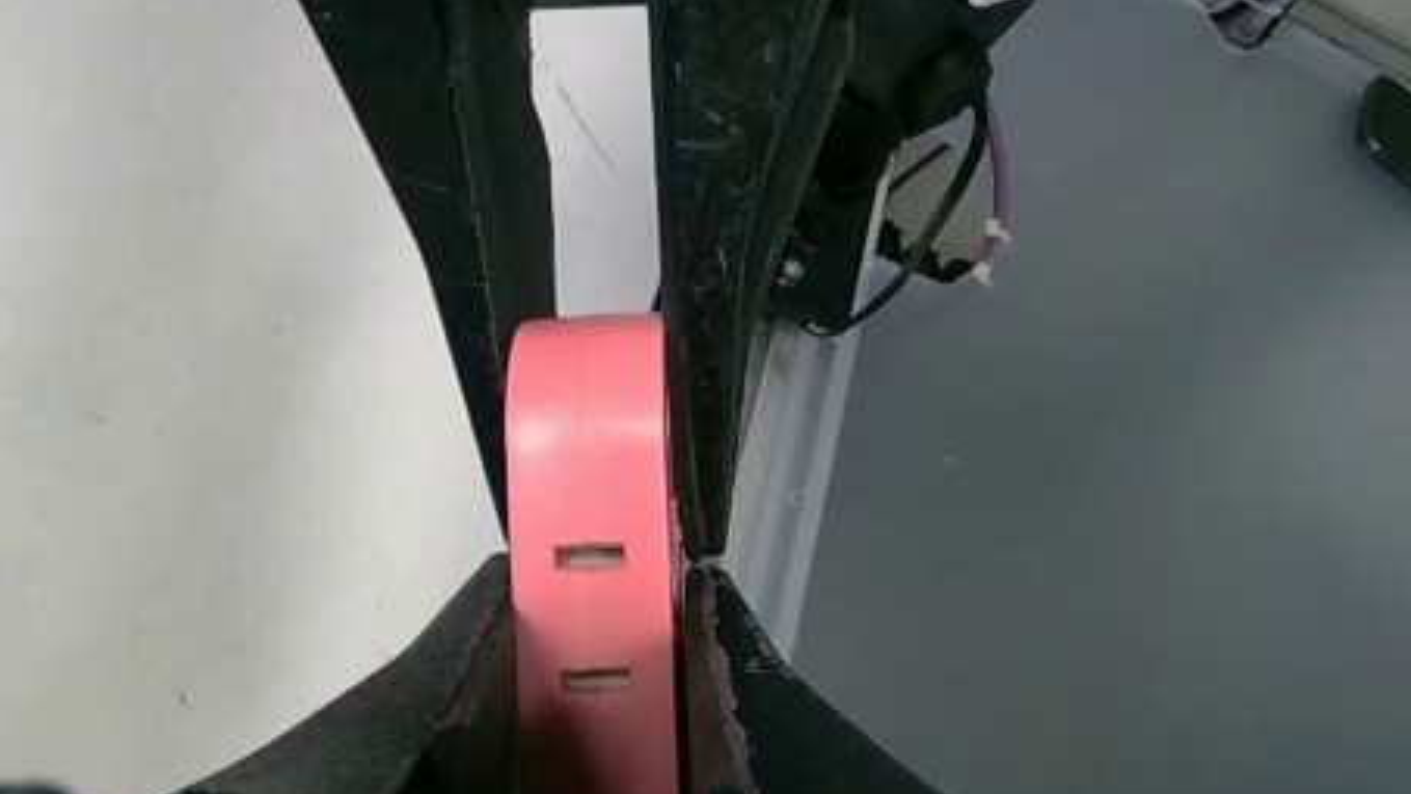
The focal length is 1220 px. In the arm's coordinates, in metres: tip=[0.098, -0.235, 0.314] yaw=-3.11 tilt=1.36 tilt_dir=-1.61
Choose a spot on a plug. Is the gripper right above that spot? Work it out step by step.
Plug: at (599, 627)
Spot straight below the gripper: (616, 588)
Gap right in the image ≈ -0.006 m
Gap up in the image ≈ -0.012 m
Image right, in the arm's axes = (cos(yaw), sin(yaw)) = (cos(-3.11), sin(-3.11)) = (-1.000, -0.032)
Image up, in the arm's axes = (-sin(yaw), cos(yaw)) = (0.032, -1.000)
Move = gap right × image right + gap up × image up = -0.006 × (-1.000, -0.032) + (-0.012) × (0.032, -1.000) = (0.006, 0.012) m
Goal = tip + move = (0.098, -0.235) + (0.006, 0.012) = (0.104, -0.223) m
Distance to move = √(0.006² + 0.012²) = 0.013 m
Lined up (within 0.02 m)? 0.013 < 0.02, so yes
